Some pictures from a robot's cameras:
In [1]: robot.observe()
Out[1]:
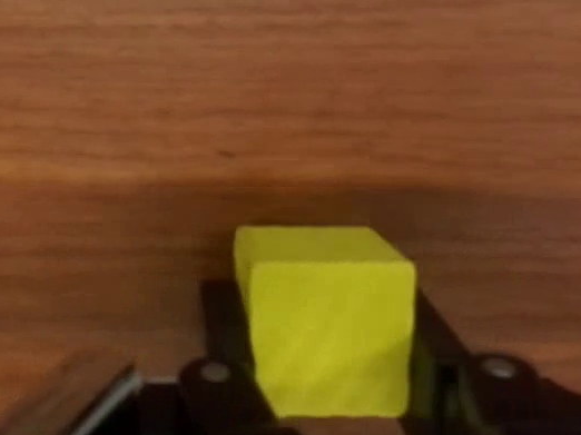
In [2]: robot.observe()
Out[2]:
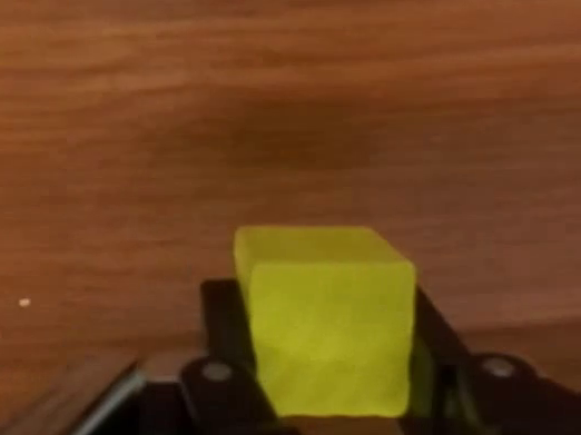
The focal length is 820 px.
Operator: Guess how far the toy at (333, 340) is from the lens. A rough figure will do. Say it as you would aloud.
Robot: fourteen centimetres
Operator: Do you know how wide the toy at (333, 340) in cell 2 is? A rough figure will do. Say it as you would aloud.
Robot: three centimetres
